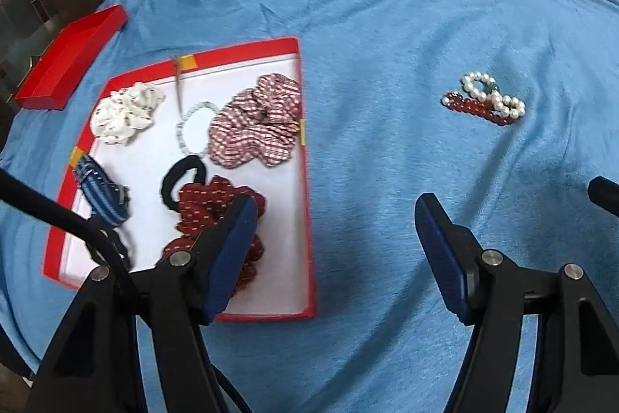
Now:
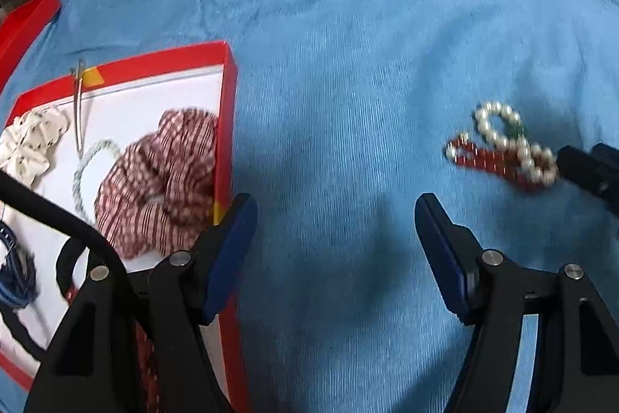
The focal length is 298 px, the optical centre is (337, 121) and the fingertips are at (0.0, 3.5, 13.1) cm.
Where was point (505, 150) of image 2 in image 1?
[484, 100]
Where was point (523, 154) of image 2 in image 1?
[496, 102]
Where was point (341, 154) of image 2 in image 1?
[374, 99]
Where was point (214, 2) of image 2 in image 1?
[275, 15]
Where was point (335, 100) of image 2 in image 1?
[369, 72]
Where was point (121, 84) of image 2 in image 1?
[212, 68]
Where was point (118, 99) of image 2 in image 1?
[206, 80]
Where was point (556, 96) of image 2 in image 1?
[523, 67]
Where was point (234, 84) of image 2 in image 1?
[300, 67]
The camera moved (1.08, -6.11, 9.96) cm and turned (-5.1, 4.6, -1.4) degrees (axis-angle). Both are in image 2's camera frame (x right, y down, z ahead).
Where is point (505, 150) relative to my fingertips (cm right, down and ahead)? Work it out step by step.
Match in image 1: (484, 100)
Lens distortion: too large to triangulate
Depth by eye ≈ 17.4 cm
Right of the camera ≈ 11.2 cm
Down from the camera ≈ 1.9 cm
Offset = (right, down, depth) - fingertips = (11.2, 1.9, 17.4) - (0.0, 3.5, 13.1) = (11.2, -1.6, 4.3) cm
Would closing now pinch that exact spot? no
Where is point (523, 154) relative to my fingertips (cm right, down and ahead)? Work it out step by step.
Match in image 1: (496, 102)
Lens distortion: too large to triangulate
Depth by eye ≈ 16.3 cm
Right of the camera ≈ 11.9 cm
Down from the camera ≈ 2.1 cm
Offset = (right, down, depth) - fingertips = (11.9, 2.1, 16.3) - (0.0, 3.5, 13.1) = (11.9, -1.4, 3.2) cm
Would closing now pinch that exact spot? no
